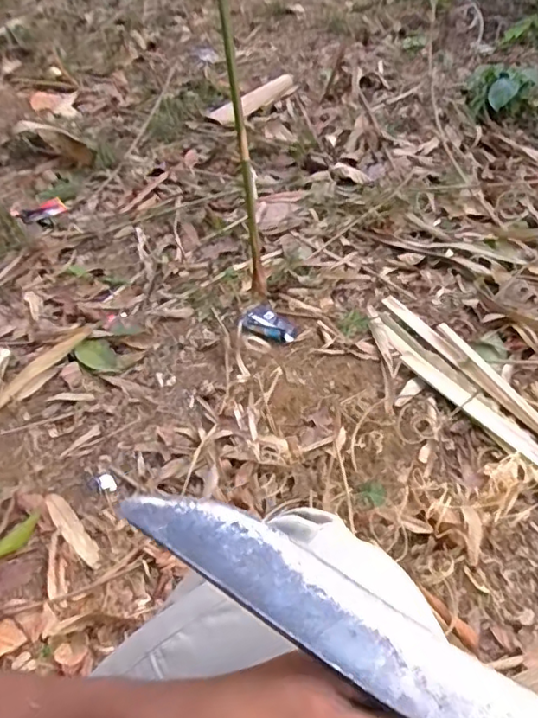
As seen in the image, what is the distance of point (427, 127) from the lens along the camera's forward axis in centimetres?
148.6

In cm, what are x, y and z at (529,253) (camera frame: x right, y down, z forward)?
(52.4, -21.4, 111.4)

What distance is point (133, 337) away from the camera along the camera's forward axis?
0.979 metres

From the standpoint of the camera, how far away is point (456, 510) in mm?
707

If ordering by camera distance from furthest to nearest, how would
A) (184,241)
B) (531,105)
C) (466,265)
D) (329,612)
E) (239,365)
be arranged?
(531,105) → (184,241) → (466,265) → (239,365) → (329,612)

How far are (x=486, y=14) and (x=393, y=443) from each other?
2.061 metres

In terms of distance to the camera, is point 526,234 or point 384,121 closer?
point 526,234

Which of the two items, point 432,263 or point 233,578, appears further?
point 432,263

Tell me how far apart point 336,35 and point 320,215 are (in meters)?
1.263

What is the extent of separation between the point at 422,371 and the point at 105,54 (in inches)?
72.04

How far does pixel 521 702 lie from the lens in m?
0.218

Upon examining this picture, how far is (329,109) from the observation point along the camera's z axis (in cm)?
161.7

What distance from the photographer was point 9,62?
7.118 ft

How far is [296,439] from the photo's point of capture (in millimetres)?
828

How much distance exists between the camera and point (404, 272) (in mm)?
1123

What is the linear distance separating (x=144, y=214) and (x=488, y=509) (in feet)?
3.141

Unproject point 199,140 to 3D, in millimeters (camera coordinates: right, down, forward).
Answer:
(-190, -597, 1493)

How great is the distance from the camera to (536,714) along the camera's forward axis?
0.216 m

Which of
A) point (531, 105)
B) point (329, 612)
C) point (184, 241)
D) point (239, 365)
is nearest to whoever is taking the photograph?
point (329, 612)

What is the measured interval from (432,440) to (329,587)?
0.613m

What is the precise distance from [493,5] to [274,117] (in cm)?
127.6

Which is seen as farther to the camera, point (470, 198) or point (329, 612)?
point (470, 198)

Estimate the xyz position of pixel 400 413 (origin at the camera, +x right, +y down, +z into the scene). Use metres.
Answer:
(0.196, 0.079, 0.840)
